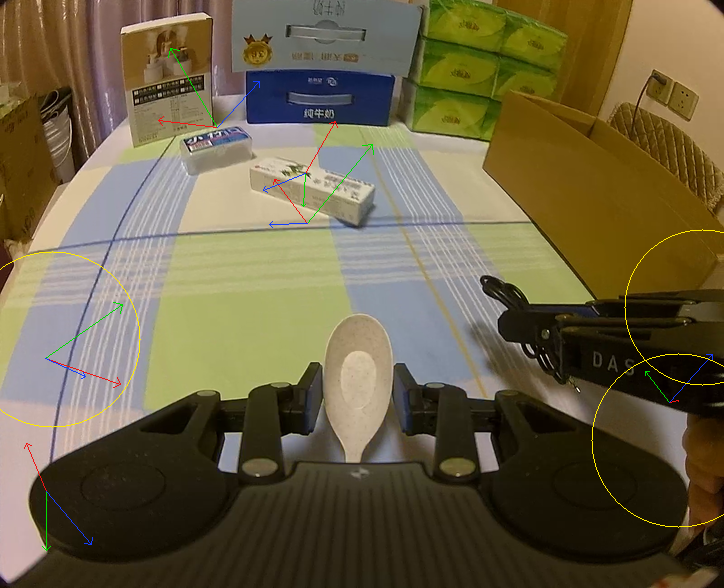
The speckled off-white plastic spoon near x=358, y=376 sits 6.2 in from the camera.
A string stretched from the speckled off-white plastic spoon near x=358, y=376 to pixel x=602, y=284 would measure 11.1 in.
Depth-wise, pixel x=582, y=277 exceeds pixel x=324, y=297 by 2.0 in.
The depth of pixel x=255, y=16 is 13.4 in.
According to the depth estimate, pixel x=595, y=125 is 16.4 in from the camera.
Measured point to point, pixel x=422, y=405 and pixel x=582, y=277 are 11.9 in apart.
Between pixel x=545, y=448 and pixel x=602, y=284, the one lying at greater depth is pixel x=602, y=284.
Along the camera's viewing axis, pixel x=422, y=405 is 4.2 in out.
